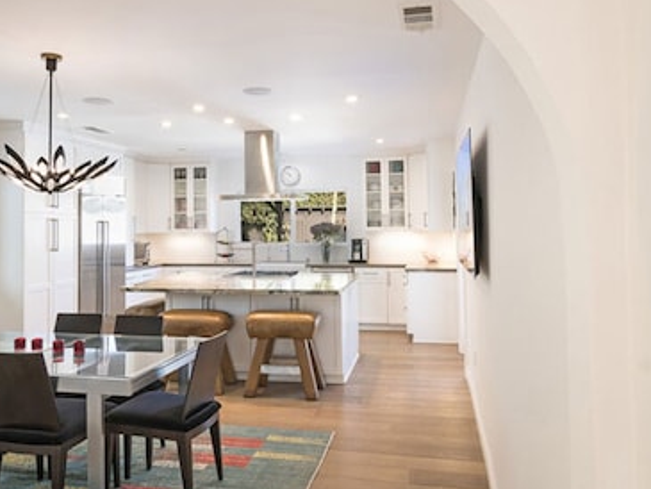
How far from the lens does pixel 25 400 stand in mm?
2681

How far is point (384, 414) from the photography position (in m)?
4.39

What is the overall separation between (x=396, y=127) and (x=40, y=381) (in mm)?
4490

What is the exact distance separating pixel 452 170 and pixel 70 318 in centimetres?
486

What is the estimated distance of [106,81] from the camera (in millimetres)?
3913

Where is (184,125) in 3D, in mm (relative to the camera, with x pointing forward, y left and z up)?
(5732, 1545, 1308)

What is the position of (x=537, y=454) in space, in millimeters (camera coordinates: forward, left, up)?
(1805, -684, -670)

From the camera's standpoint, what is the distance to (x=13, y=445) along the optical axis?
107 inches

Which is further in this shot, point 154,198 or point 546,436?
point 154,198

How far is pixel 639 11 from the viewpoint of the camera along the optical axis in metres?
0.89

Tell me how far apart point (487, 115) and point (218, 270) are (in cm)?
635

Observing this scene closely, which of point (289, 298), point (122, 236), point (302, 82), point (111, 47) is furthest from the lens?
point (122, 236)

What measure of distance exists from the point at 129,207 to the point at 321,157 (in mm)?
3030

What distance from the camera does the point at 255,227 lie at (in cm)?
856

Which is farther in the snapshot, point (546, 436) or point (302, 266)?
point (302, 266)

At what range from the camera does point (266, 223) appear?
27.9 ft

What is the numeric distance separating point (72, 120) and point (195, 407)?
3.78 meters

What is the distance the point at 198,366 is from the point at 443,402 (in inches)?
98.9

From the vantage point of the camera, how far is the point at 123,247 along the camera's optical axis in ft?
24.4

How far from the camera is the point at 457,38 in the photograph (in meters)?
3.06

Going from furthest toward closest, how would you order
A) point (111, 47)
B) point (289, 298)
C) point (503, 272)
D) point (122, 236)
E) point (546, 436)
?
1. point (122, 236)
2. point (289, 298)
3. point (111, 47)
4. point (503, 272)
5. point (546, 436)

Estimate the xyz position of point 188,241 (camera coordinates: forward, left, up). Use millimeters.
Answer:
(8871, 2293, 68)
